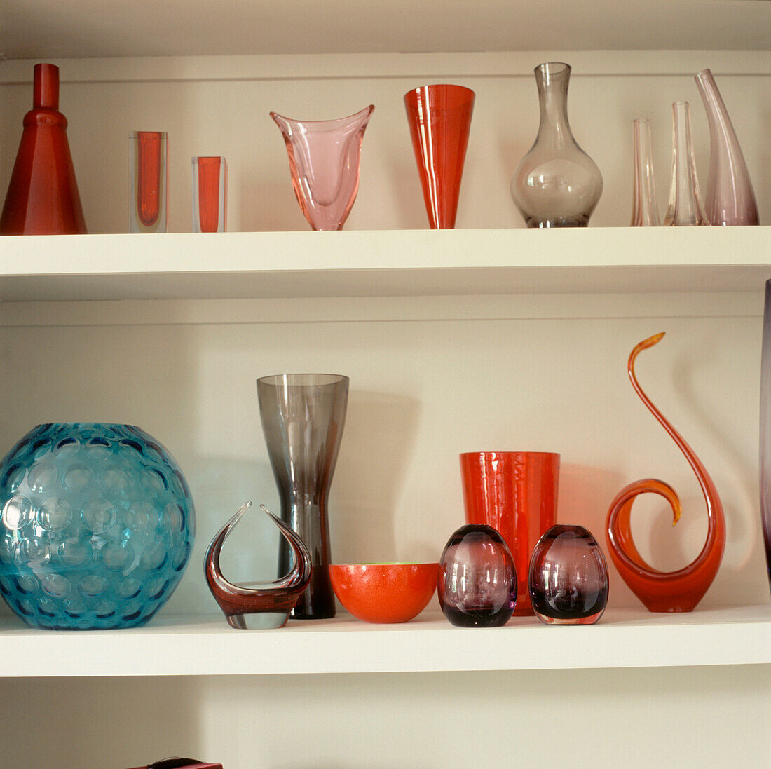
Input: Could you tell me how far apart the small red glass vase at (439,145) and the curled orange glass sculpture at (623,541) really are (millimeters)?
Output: 536 mm
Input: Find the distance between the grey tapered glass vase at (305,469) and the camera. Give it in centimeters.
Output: 159.5 cm
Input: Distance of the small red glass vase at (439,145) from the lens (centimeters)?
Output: 156.2 cm
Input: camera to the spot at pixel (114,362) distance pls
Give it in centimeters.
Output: 172.4 cm
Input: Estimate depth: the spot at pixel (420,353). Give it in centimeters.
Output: 172.4 cm
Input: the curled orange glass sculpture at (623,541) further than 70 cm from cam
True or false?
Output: true
